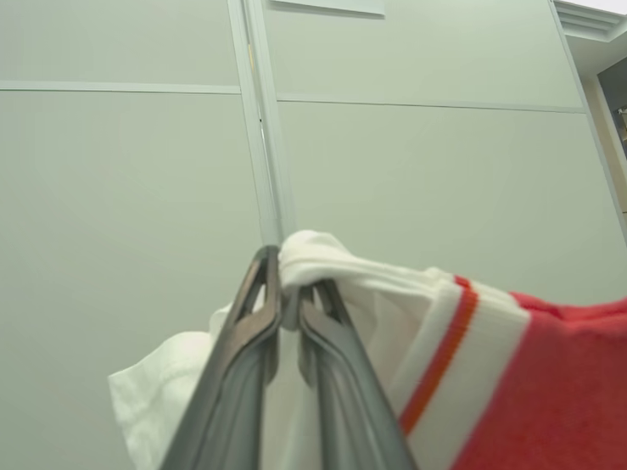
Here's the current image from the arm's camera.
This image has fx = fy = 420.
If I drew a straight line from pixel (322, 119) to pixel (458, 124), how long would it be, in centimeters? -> around 36.4 cm
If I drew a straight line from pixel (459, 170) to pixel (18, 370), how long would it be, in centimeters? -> around 95.2 cm
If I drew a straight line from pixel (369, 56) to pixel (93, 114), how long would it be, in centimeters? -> around 64.6 cm
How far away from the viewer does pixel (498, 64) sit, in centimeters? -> around 118.1 cm
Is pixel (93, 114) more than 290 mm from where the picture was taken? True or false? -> true
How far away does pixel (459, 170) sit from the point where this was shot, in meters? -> around 1.004 m
